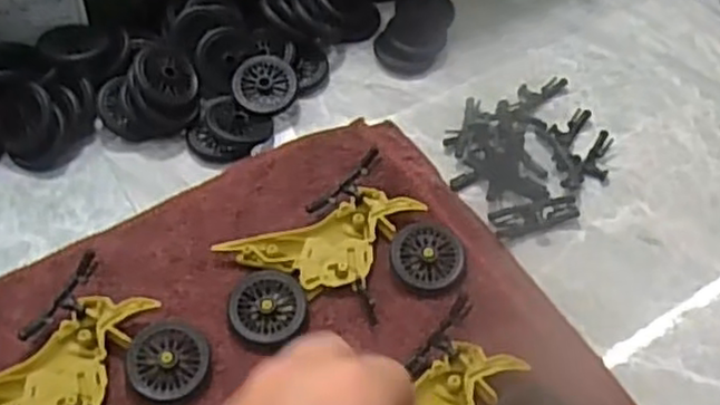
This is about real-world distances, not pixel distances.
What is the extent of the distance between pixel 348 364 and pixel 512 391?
0.140m

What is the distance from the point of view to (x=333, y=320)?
15.06 inches

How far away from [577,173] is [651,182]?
0.153ft

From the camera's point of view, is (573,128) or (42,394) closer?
(42,394)

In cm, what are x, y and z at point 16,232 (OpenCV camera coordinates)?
(-18.0, 1.6, 41.0)

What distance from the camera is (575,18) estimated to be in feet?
1.723

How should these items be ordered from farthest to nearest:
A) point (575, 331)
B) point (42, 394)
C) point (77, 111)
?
1. point (77, 111)
2. point (575, 331)
3. point (42, 394)

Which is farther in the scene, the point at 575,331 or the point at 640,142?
the point at 640,142

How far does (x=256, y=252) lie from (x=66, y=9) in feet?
0.615

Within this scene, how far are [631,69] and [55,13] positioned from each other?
353 mm

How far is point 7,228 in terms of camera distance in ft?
1.348

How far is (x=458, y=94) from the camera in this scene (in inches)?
18.93

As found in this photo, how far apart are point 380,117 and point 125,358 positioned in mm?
203

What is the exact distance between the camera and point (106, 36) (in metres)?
0.455

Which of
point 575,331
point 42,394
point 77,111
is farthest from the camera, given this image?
point 77,111

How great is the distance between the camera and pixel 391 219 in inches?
16.12

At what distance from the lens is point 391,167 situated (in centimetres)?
42.7

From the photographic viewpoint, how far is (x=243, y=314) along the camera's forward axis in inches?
14.79

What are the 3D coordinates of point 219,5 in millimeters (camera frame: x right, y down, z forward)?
(-84, -117, 466)

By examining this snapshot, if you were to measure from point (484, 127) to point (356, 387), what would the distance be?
9.75 inches

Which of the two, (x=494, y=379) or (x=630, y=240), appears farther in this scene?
(x=630, y=240)

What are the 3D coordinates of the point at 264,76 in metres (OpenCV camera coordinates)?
(-0.055, -0.073, 0.456)

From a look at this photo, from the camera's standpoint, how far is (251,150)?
1.458ft
